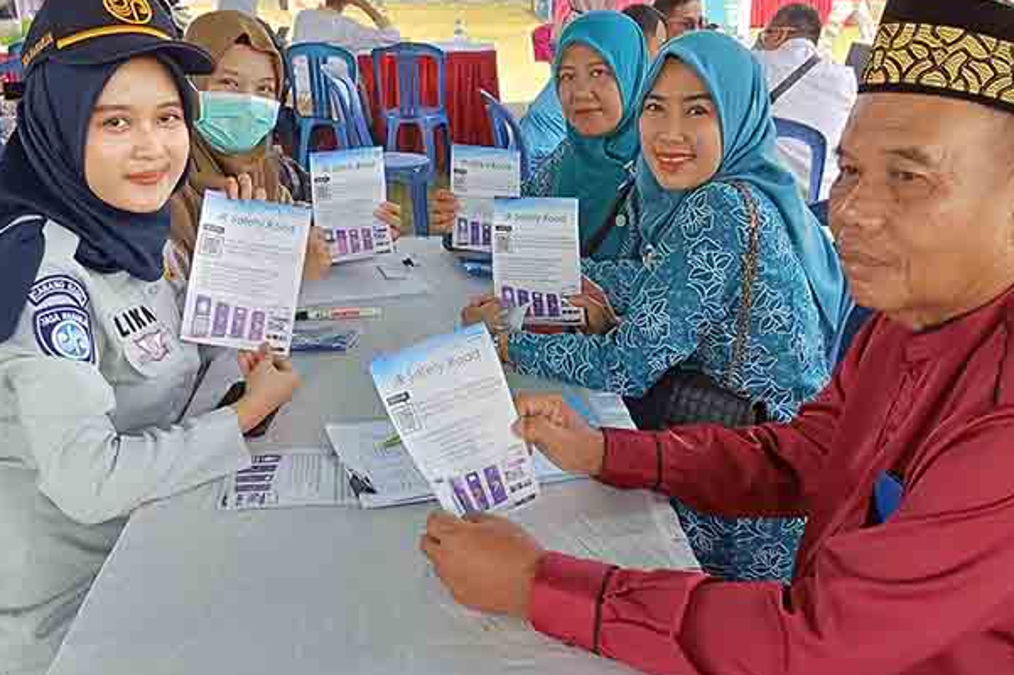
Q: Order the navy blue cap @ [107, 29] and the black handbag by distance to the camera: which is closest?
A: The navy blue cap.
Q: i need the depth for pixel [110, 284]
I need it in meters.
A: ~1.85 metres.
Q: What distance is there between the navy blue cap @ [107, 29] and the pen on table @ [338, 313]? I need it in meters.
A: ~0.72 metres.
